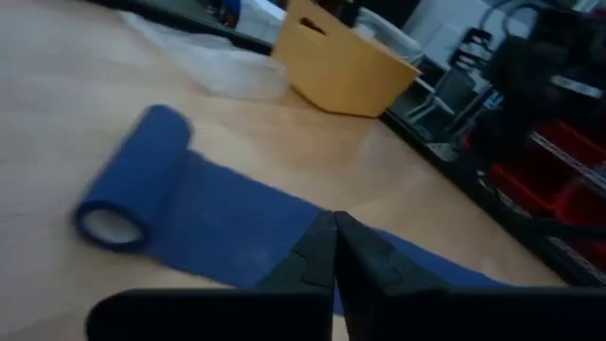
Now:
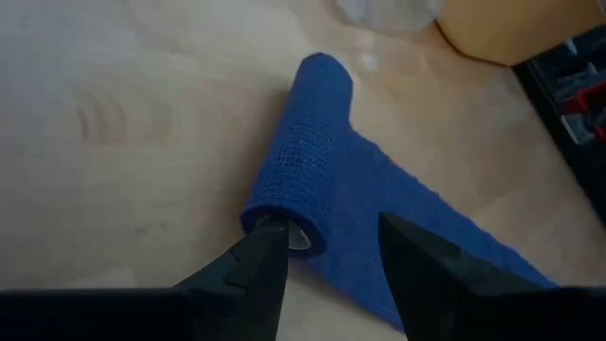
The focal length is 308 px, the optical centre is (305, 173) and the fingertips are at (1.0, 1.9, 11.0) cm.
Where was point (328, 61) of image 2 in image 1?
[165, 110]
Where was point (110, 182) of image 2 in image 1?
out of view
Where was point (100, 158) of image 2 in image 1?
out of view
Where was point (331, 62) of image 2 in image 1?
[169, 110]
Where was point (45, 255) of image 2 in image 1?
out of view
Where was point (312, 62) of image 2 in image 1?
[152, 112]
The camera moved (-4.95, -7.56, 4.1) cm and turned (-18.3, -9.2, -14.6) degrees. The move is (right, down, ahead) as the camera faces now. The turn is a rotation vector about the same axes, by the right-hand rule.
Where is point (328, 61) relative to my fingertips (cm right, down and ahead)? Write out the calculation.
Same point in image 1: (165, 110)
Lens distortion: small
Corrected for the turn = (165, 110) rotated by (18.3, 9.2, 14.6) degrees = (240, -28)
Parallax in y = -28 - 61 = -89 px
Pixels from centre = -28 - 173 = -201 px
Depth = (focal length · move down - pixels from centre · move ahead) / parallax = (308 · (-7.56) - (-201) · 4.1) / (-89) = (-2328.48 - (-824.1)) / (-89) = -1504.38 / (-89) = 16.9 cm
Right of the camera = (x - centre x) · depth / focal length = (328 - 305) · 16.9 / 308 = 1.3 cm
Down from the camera = (y - centre y) · depth / focal length = (61 - 173) · 16.9 / 308 = -6.1 cm
From the fingertips = (right, down, depth) - fingertips = (1.3, -6.1, 16.9) - (1.0, 1.9, 11.0) = (0.3, -8.0, 5.9) cm
If I closed now, would that point be between the fingertips? no
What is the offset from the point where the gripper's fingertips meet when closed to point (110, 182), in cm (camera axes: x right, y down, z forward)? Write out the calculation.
Same point in image 1: out of view, so can't triangulate
Estimated depth ≈ 10.7 cm
Right of the camera = (x - centre x) · depth / focal length = (110 - 305) · 10.7 / 308 = -6.8 cm
Down from the camera = (y - centre y) · depth / focal length = (182 - 173) · 10.7 / 308 = 0.3 cm
From the fingertips = (right, down, depth) - fingertips = (-6.8, 0.3, 10.7) - (1.0, 1.9, 11.0) = (-7.8, -1.6, -0.3) cm
If I closed now, would that point be between the fingertips? no
